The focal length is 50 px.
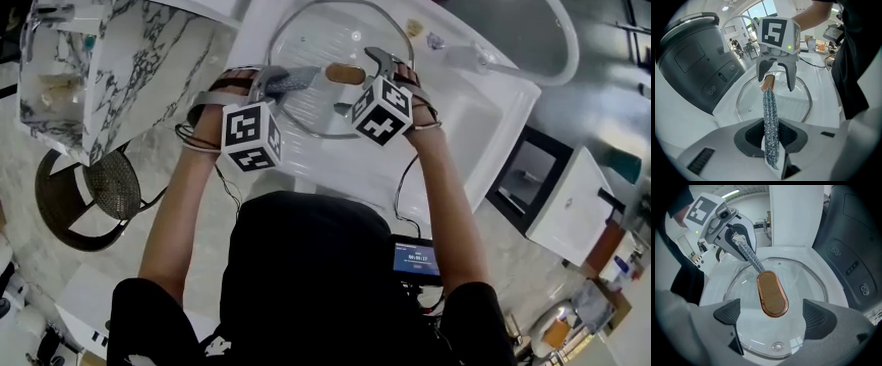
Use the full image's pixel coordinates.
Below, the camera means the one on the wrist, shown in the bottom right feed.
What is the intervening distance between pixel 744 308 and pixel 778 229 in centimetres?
34.0

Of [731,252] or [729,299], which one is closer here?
[731,252]

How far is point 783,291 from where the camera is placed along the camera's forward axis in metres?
0.072

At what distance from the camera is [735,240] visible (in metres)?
0.474

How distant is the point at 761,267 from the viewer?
4.86 inches

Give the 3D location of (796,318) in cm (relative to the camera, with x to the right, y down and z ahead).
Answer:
(7.3, 12.5, 11.3)

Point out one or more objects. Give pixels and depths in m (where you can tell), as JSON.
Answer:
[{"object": "handle", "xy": [772, 294], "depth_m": 0.071}, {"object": "glass pot lid", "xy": [804, 280]}]

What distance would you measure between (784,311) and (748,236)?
0.161 m

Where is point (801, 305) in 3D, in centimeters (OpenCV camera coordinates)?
(9.0, 9.5, 12.8)

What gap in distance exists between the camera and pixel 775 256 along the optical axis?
21.2 cm

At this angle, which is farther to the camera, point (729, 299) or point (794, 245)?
point (794, 245)

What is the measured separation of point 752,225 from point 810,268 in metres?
0.225

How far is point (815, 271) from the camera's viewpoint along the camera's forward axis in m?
0.158

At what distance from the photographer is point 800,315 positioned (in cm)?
11.5

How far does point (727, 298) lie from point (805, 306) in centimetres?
20.9

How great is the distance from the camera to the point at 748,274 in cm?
19.9

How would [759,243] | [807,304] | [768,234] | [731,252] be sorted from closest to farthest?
[807,304] < [731,252] < [768,234] < [759,243]

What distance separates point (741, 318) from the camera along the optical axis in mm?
119
